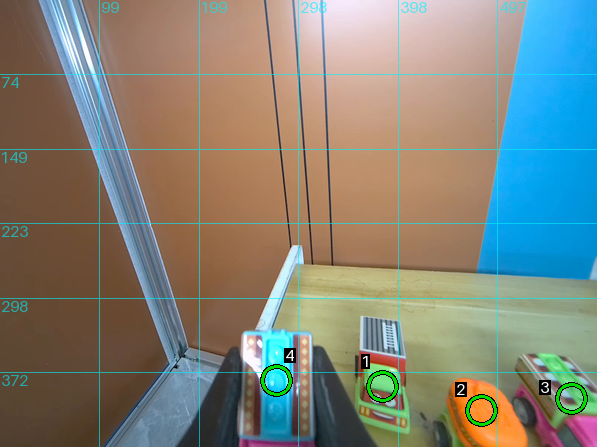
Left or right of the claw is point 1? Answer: Going by the photo, right.
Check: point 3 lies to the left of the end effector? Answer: no
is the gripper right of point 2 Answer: no
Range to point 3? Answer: Somewhere near 12.0 cm.
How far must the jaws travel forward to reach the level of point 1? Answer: Point 1 is 2.4 cm ahead.
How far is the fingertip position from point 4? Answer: Estimated at 1.6 cm.
